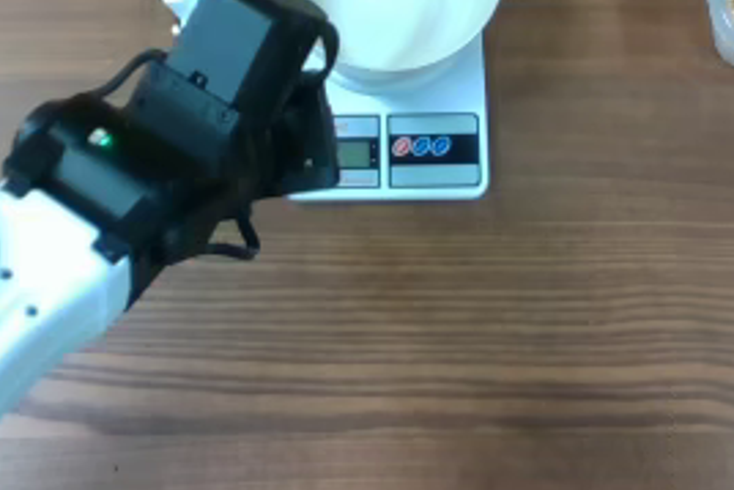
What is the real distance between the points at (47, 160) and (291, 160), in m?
0.196
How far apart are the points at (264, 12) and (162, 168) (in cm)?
8.4
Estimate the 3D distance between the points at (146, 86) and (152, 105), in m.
0.009
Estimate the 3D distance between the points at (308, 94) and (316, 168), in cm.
4.0
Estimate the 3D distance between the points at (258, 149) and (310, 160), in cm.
5.4
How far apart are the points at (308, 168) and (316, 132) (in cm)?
2.0
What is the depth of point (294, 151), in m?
0.680
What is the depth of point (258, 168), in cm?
63.1
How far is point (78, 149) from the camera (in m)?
0.514
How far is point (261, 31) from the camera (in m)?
0.546
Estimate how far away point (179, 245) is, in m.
0.523
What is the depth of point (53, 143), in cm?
51.4
